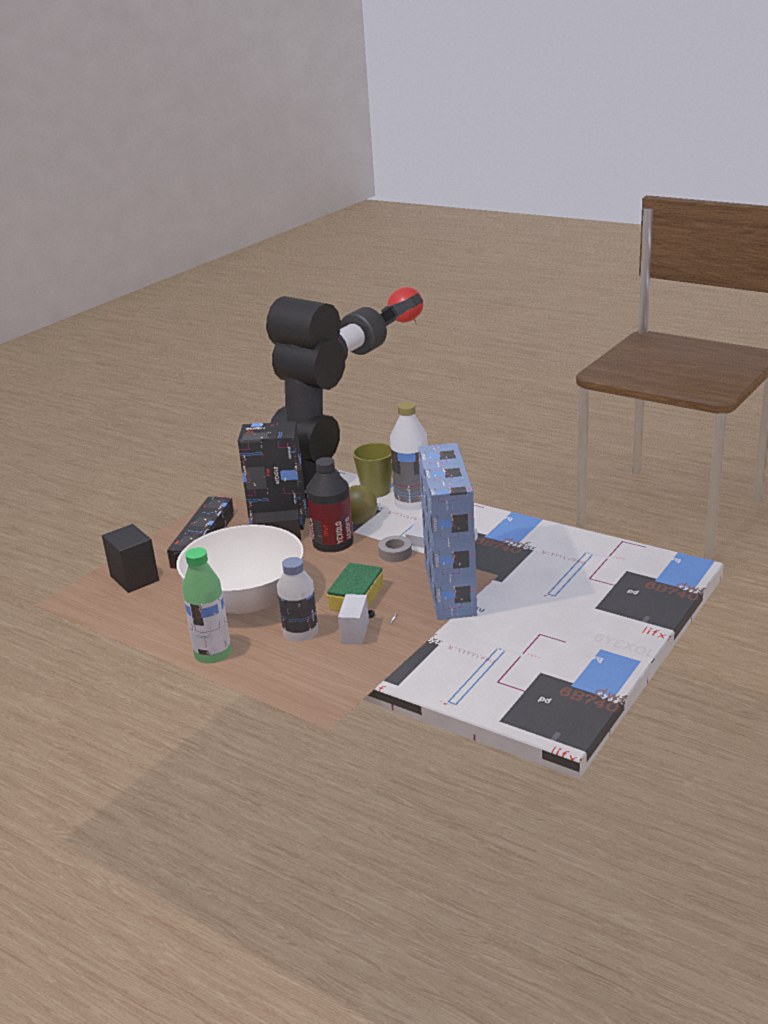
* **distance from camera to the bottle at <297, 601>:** 1.62 m.
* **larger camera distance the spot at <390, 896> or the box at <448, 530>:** The spot at <390, 896>.
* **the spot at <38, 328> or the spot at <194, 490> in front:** The spot at <194, 490>.
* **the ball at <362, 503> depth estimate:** 1.91 m.
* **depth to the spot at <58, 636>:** 2.93 m.
